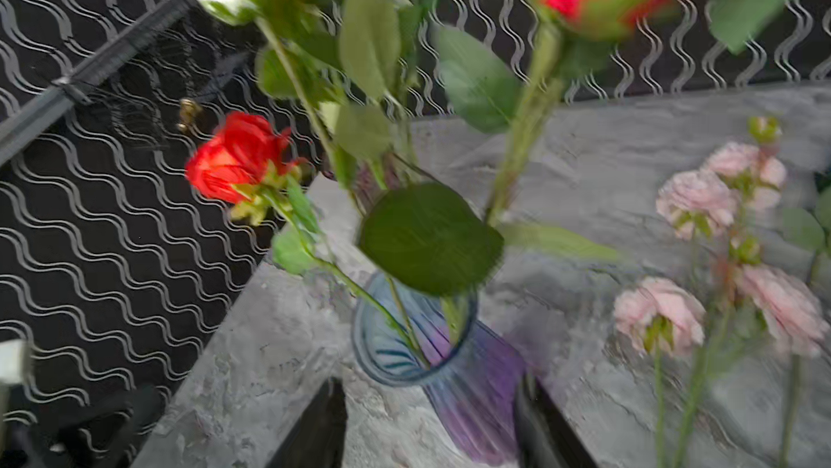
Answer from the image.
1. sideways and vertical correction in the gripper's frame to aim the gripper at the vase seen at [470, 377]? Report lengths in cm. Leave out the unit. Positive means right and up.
2.8, -18.3
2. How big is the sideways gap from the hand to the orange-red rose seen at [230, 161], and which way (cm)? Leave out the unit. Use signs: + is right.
-14.8
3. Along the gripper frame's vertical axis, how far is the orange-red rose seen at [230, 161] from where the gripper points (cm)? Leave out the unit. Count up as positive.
-2.8
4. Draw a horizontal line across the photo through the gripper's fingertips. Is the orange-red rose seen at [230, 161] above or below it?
above
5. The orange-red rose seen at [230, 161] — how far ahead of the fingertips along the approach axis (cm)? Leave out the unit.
19.2
